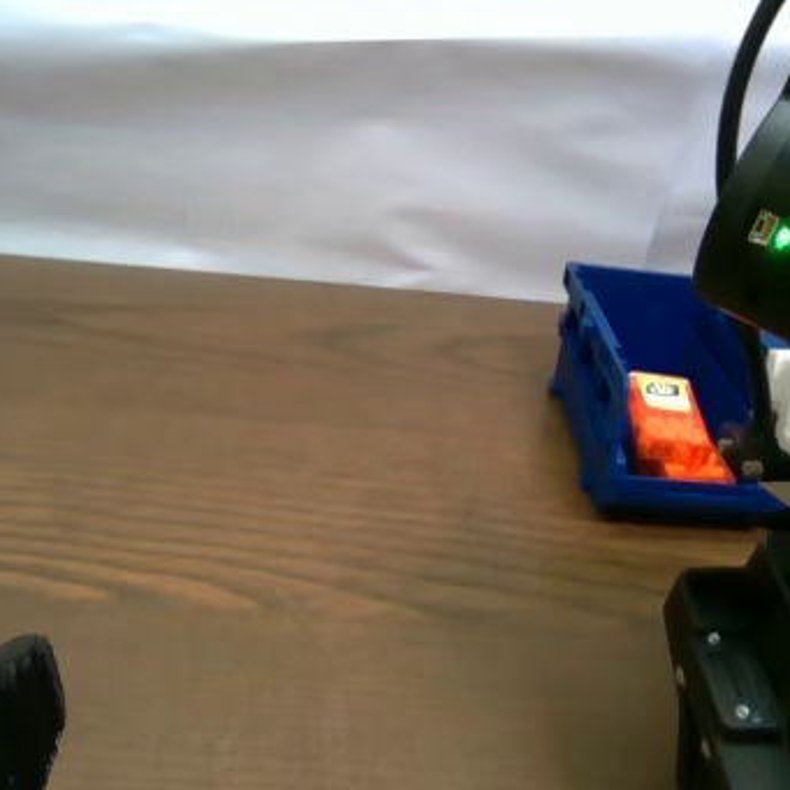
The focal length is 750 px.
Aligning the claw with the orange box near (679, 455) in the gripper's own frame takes 12.4 centimetres to the right and 12.0 centimetres down.
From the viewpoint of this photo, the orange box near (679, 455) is 39.0 centimetres away.
